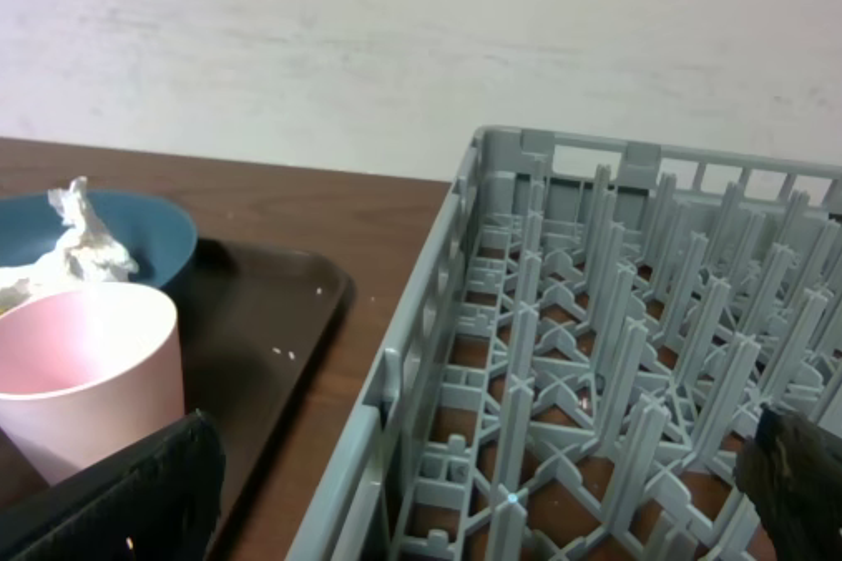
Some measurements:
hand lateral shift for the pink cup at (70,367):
Left 19.7 cm
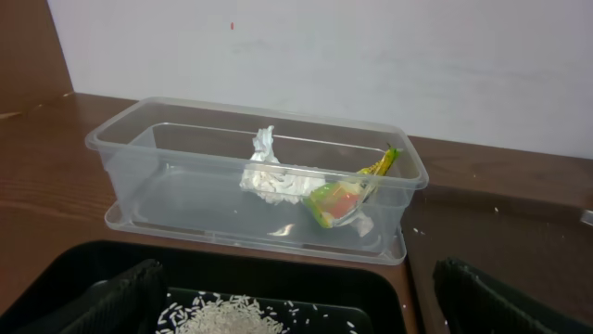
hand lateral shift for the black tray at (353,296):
Right 4.9 cm
